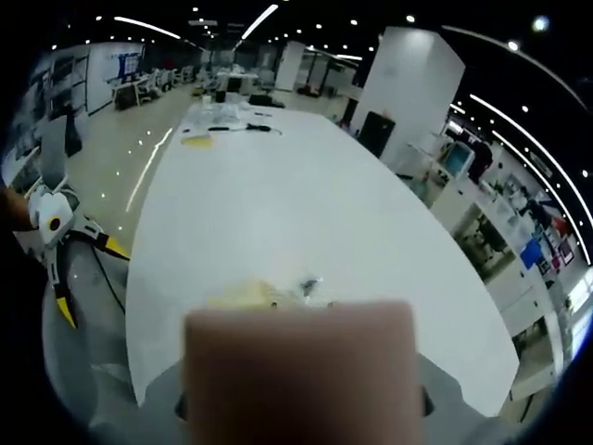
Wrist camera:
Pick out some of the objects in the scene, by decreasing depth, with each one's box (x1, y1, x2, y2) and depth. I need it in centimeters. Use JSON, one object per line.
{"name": "office chair", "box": [259, 70, 275, 92], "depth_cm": 495.7}
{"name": "office chair", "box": [182, 66, 194, 83], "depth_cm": 454.3}
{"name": "office chair", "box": [196, 67, 209, 87], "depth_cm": 450.7}
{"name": "office chair", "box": [171, 69, 183, 87], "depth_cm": 446.4}
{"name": "white desk", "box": [217, 71, 259, 95], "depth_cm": 416.8}
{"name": "office chair", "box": [158, 70, 170, 92], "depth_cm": 408.2}
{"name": "white cabinet", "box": [431, 181, 473, 234], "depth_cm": 169.8}
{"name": "white desk", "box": [126, 108, 518, 415], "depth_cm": 60.4}

